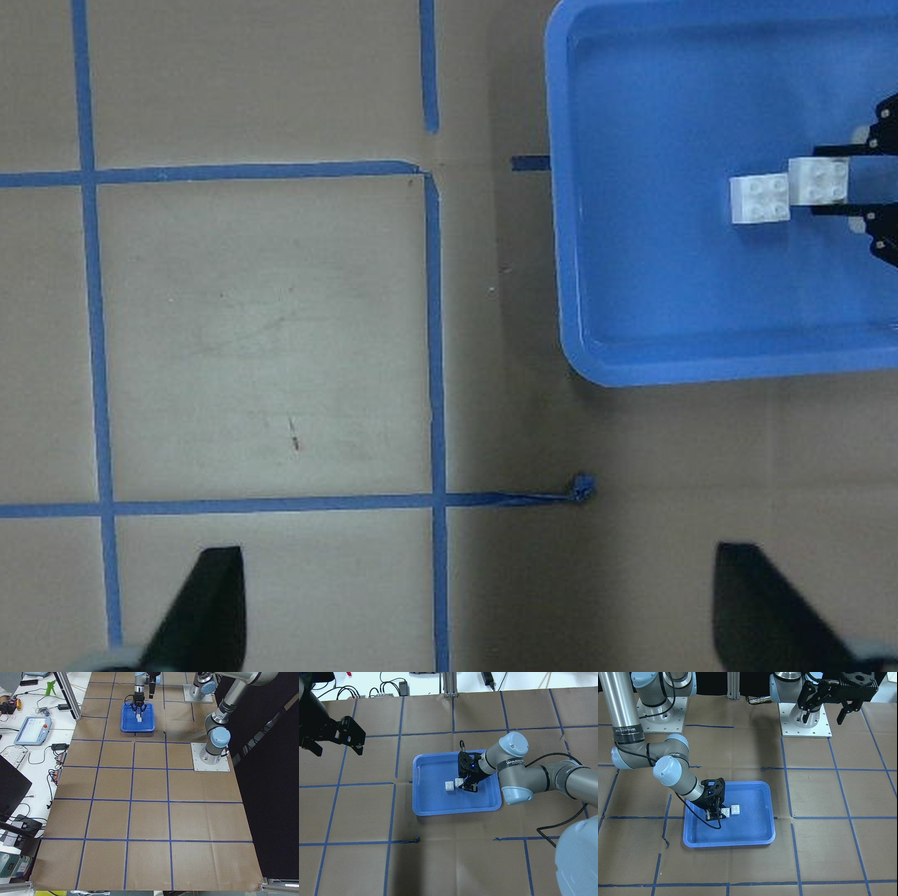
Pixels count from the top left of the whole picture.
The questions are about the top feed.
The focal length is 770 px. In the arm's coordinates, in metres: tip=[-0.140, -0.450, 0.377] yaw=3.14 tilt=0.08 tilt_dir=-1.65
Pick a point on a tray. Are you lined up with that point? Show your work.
Tray: at (718, 366)
Spot straight below the gripper: (443, 340)
Gap right in the picture ≈ 0.185 m
Gap up in the picture ≈ -0.018 m
Picture right, in the arm's axes = (cos(yaw), sin(yaw)) = (cos(3.14), sin(3.14)) = (-1.000, 0.002)
Picture up, in the arm's axes = (-sin(yaw), cos(yaw)) = (-0.002, -1.000)
Move = gap right × picture right + gap up × picture up = 0.185 × (-1.000, 0.002) + (-0.018) × (-0.002, -1.000) = (-0.185, 0.018) m
Target = tip + move = (-0.140, -0.450) + (-0.185, 0.018) = (-0.325, -0.432) m
Length of the move = √((-0.185)² + 0.018²) = 0.186 m
Lined up (within 0.02 m)? 0.186 ≥ 0.02, so no
